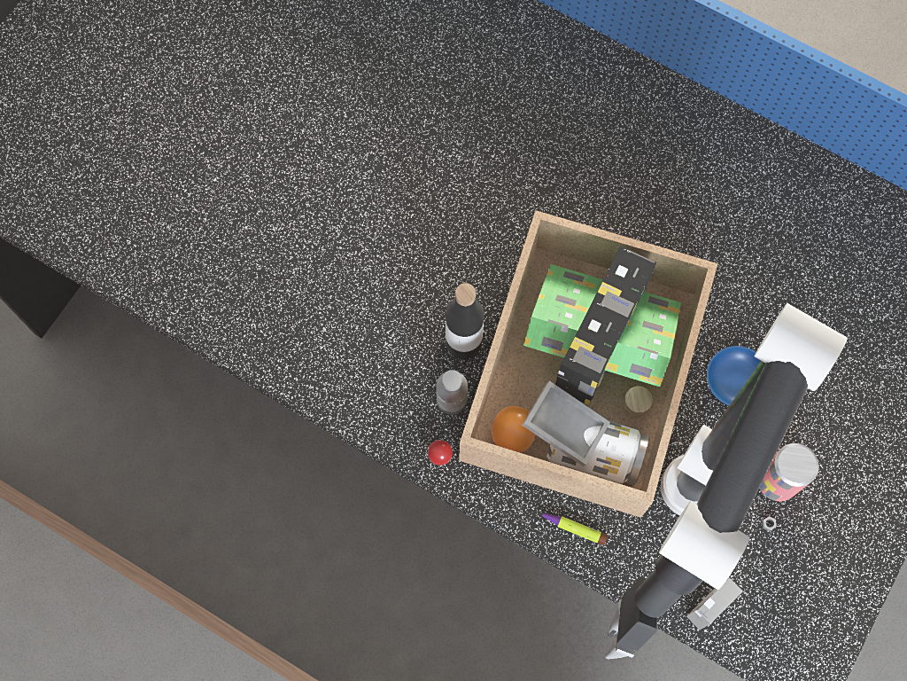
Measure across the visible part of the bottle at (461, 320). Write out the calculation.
True span: about 5.7 cm
Opposite edges: (445, 320), (483, 320)
Span in pixels = 483 - 445 = 38 px
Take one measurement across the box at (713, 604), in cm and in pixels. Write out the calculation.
True span: about 9.1 cm
Opposite edges: (694, 624), (735, 583)
Span in pixels = sqrt((735 - 694)^2 + (624 - 583)^2) = 58 px
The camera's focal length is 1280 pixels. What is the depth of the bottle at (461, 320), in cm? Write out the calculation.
Depth = focal length * true span / span in pixels = 1280 * 5.7 / 38 = 192.0 cm
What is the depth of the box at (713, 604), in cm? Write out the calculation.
Depth = focal length * true span / span in pixels = 1280 * 9.1 / 58 = 200.8 cm
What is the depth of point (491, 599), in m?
2.88
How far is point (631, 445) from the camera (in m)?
1.96
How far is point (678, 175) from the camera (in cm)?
220.6
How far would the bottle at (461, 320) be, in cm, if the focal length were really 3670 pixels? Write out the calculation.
Depth = focal length * true span / span in pixels = 3670 * 5.7 / 38 = 550.5 cm
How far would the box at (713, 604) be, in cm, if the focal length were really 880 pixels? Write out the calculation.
Depth = focal length * true span / span in pixels = 880 * 9.1 / 58 = 138.1 cm
